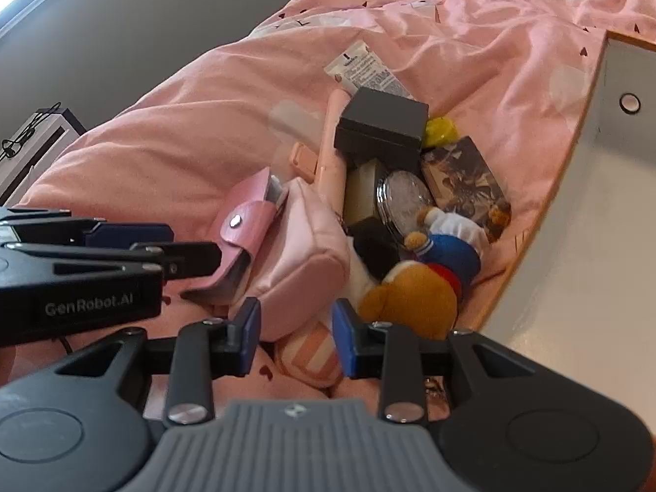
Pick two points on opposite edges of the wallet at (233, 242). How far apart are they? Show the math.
Physical size: about 11.0 cm
Endpoints: (205, 305), (268, 167)
Apparent size = sqrt((268 - 205)^2 + (305 - 167)^2) = 152 px
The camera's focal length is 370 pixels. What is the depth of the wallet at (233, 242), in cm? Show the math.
Depth = focal length * physical size / apparent size = 370 * 11.0 / 152 = 26.8 cm
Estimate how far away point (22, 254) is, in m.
0.107
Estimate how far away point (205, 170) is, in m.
0.314
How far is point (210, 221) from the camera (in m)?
0.309
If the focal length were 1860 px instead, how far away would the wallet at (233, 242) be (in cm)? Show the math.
Depth = focal length * physical size / apparent size = 1860 * 11.0 / 152 = 134.6 cm
